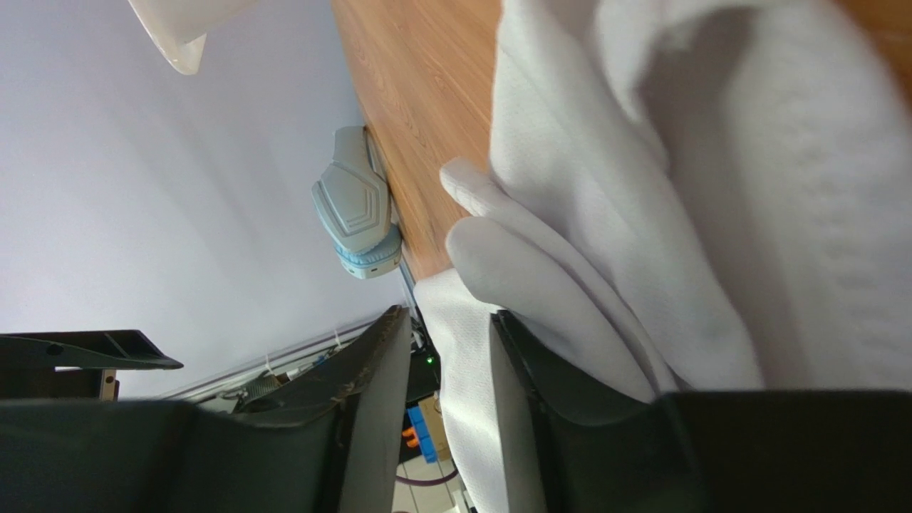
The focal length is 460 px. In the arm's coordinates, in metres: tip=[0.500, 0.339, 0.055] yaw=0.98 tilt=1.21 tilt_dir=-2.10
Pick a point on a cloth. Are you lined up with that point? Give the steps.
Cloth: pixel (685, 236)
Spot straight below the gripper: (543, 275)
Gap right in the picture: about 0.040 m
Gap up in the picture: about 0.070 m
Picture right, in the arm's axes = (cos(yaw), sin(yaw)) = (cos(0.98), sin(0.98)) = (0.557, 0.830)
Picture up, in the arm's axes = (-sin(yaw), cos(yaw)) = (-0.830, 0.557)
Move = gap right * picture right + gap up * picture up = 0.040 * (0.557, 0.830) + 0.070 * (-0.830, 0.557) = (-0.036, 0.072) m
Target = tip + move = (0.500, 0.339) + (-0.036, 0.072) = (0.464, 0.411) m
Distance to move = sqrt((-0.036)^2 + 0.072^2) = 0.080 m
Lined up (within 0.02 m)? 0.080 >= 0.02, so no
